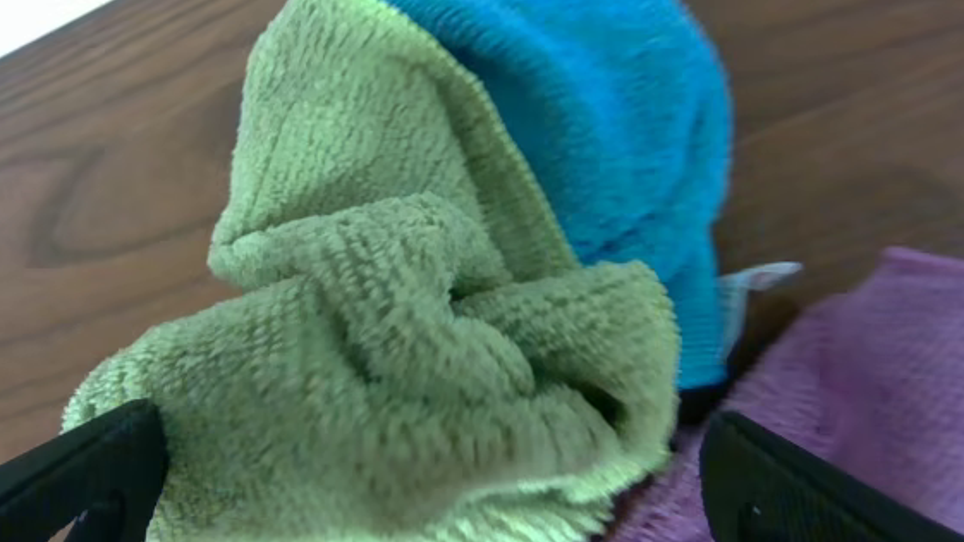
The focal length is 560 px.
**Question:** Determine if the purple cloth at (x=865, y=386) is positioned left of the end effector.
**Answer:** Nope

